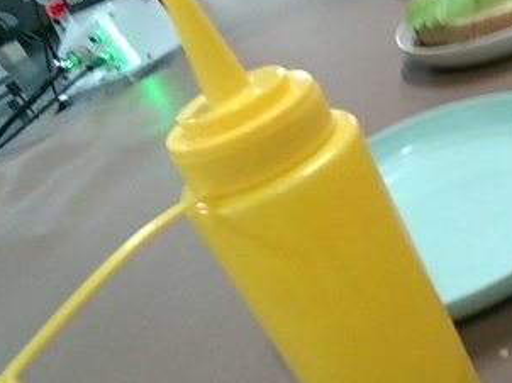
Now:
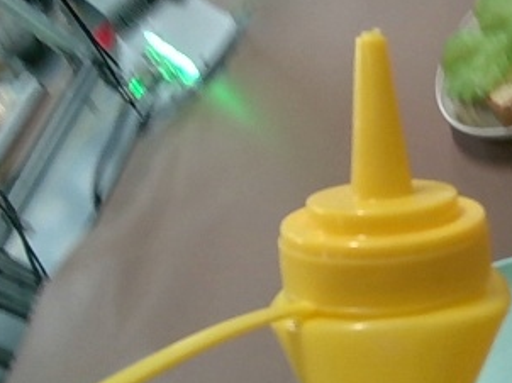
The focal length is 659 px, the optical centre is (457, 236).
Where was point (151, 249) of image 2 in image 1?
[51, 177]
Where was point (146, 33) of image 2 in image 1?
[101, 15]
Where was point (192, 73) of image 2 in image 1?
[132, 60]
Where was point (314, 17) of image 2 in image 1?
[274, 28]
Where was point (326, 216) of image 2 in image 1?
moved
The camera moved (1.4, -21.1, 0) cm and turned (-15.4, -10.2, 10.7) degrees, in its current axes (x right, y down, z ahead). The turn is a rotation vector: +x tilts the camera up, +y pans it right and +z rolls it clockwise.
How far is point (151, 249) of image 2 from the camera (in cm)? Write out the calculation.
In image 1: (51, 177)
Lens distortion: small
With the camera's turn undone = (51, 177) rotated by (15.4, 10.2, -10.7) degrees = (165, 69)
Disparity in y = 69 - 249 = -180 px
Pixels from centre = 69 - 236 = -167 px
Depth = (focal length · move down - pixels from centre · move ahead) / disparity = (659 · (-21.1) - (-167) · 0) / (-180) = (-13904.9 - 0) / (-180) = -13904.9 / (-180) = 77.2 cm
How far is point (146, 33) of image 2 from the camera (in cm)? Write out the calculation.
In image 1: (101, 15)
Lens distortion: small
With the camera's turn undone = (101, 15) rotated by (15.4, 10.2, -10.7) degrees = (157, -110)
Disparity in y = -110 - 33 = -143 px
Pixels from centre = -110 - 236 = -346 px
Depth = (focal length · move down - pixels from centre · move ahead) / disparity = (659 · (-21.1) - (-346) · 0) / (-143) = (-13904.9 - 0) / (-143) = -13904.9 / (-143) = 97.2 cm
